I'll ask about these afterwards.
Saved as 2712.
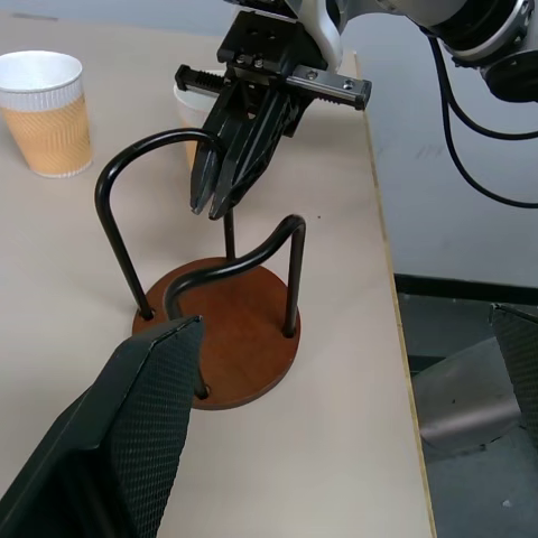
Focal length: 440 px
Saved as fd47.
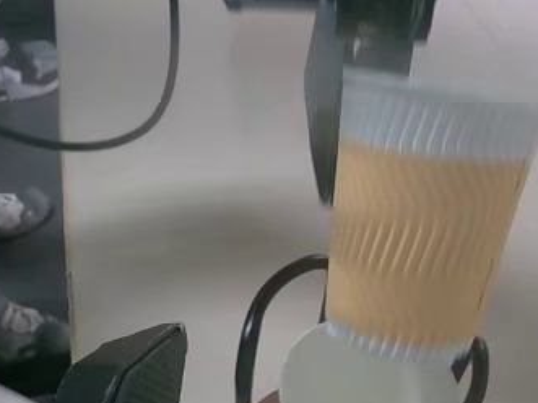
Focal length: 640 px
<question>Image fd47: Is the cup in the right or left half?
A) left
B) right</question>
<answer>B) right</answer>
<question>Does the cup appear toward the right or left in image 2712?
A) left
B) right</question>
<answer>A) left</answer>
